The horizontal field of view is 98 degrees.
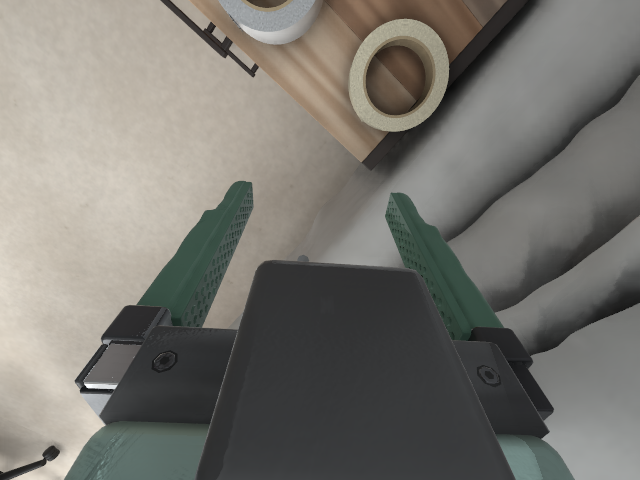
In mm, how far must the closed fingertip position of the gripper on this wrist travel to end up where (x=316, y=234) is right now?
387

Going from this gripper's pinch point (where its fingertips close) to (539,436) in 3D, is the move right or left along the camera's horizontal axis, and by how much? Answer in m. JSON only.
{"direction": "right", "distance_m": 0.040}

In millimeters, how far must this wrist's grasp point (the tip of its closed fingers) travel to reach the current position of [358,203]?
278

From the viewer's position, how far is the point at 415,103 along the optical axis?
348mm

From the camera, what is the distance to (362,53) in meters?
0.307

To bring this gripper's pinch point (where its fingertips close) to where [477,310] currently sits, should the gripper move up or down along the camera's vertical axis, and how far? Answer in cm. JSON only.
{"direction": "down", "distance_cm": 4.7}

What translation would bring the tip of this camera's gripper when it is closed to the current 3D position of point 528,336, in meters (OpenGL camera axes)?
(0.163, -0.100, -0.050)

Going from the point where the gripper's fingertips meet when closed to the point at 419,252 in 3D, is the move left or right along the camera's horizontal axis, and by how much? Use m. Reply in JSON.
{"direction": "right", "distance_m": 0.041}

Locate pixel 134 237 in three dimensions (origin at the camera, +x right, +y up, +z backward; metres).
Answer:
(-0.643, 0.009, -0.958)

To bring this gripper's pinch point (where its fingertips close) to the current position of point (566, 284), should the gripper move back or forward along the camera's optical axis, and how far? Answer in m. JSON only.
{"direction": "forward", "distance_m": 0.048}

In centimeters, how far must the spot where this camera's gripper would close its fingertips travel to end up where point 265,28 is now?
22.9

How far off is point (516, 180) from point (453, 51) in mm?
171

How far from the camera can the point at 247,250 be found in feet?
3.186

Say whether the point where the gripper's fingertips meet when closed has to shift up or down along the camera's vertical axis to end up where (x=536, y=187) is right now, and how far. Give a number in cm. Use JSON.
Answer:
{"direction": "up", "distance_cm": 3.1}

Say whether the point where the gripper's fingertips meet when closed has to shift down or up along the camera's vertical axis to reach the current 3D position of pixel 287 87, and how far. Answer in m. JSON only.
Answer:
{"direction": "up", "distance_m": 0.165}

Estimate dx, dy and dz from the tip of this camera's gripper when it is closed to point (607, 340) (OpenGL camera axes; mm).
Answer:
(174, -85, -1)

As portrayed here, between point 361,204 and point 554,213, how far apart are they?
224 mm

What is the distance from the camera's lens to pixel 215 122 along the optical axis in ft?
2.667

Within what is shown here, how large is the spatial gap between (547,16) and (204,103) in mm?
778

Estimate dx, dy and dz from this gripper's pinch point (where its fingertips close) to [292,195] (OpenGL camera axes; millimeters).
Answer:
(-90, 120, -727)
